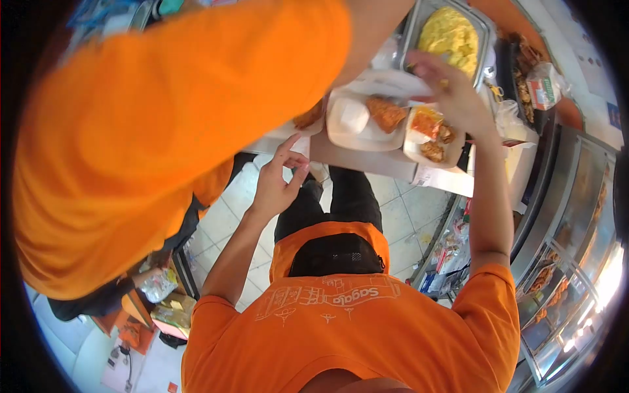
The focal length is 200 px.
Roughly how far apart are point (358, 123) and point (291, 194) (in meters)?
0.219

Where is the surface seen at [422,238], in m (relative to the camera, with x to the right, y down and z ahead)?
(0.889, 0.362, 1.609)

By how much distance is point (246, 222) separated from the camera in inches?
14.24

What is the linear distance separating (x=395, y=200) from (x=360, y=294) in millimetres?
1301

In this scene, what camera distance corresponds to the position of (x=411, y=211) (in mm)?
1494

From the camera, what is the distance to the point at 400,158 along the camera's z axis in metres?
0.486

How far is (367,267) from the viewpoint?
42.3 centimetres

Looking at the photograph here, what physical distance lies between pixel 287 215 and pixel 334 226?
20.7 centimetres

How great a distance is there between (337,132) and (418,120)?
198 mm

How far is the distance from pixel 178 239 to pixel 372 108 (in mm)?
554

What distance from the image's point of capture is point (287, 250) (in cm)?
53.9

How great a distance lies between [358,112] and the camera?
1.345 ft

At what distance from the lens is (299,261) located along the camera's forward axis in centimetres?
45.2

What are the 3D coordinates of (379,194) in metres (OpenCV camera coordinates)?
(0.430, -0.022, 1.456)

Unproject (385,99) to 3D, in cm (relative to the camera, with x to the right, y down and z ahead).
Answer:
(15.5, -23.8, 43.3)

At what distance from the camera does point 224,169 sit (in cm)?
49.6

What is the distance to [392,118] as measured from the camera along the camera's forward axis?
0.413 metres
